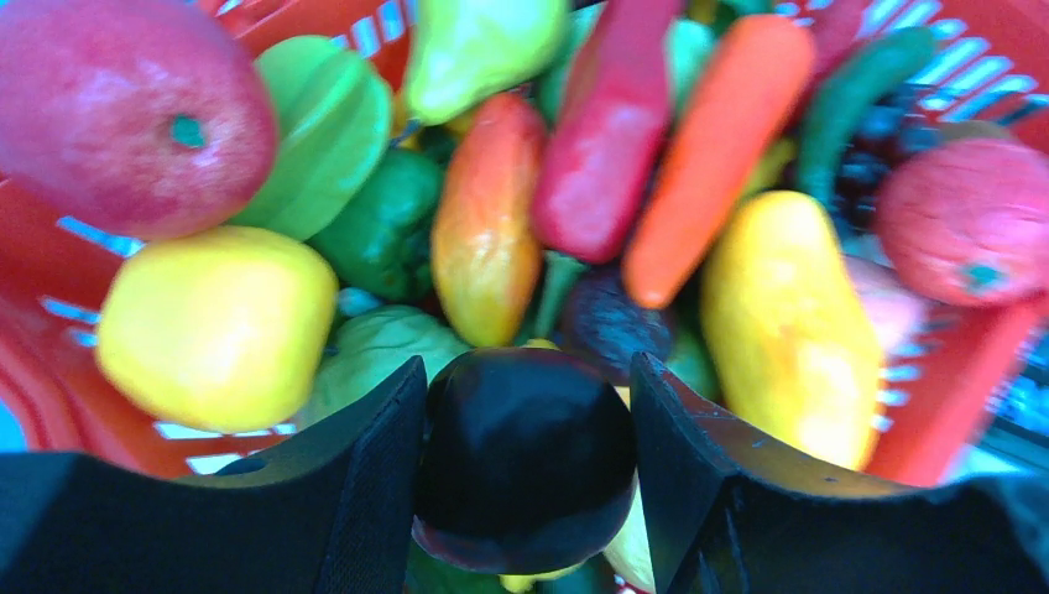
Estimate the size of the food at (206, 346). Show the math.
True size ≈ 6.8 cm
Edge pixels: (182, 424), (244, 228)
Apparent size = sqrt((244 - 182)^2 + (424 - 228)^2) = 206 px
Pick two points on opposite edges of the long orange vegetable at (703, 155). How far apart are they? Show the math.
True size ≈ 3.4 cm
Edge pixels: (672, 137), (746, 179)
Apparent size = sqrt((746 - 672)^2 + (179 - 137)^2) = 85 px
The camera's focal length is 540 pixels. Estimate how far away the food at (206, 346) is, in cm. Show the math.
Depth = focal length * true size / apparent size = 540 * 6.8 / 206 = 17.8 cm
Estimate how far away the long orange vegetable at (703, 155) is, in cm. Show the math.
Depth = focal length * true size / apparent size = 540 * 3.4 / 85 = 21.6 cm
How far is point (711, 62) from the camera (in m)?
0.242
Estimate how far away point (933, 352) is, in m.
0.235
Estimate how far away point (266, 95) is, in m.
0.167
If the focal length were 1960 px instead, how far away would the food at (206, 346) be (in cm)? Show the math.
Depth = focal length * true size / apparent size = 1960 * 6.8 / 206 = 64.7 cm
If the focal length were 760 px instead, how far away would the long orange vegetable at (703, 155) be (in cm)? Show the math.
Depth = focal length * true size / apparent size = 760 * 3.4 / 85 = 30.4 cm
